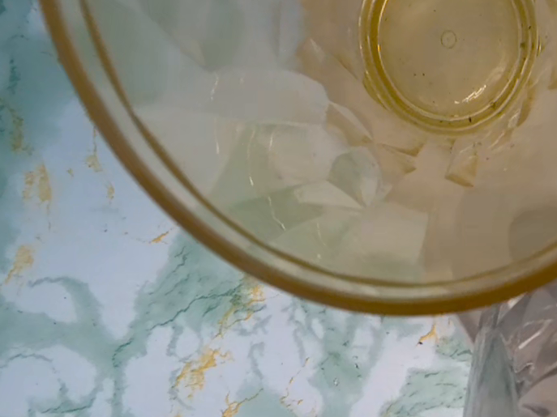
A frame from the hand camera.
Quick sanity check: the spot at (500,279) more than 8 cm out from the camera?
No

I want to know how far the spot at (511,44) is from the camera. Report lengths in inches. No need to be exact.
7 in

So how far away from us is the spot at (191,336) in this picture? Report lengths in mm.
249 mm

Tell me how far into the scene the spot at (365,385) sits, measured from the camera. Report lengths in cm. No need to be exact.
23 cm

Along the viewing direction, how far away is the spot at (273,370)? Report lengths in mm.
240 mm

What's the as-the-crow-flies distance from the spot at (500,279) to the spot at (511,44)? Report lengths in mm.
139 mm

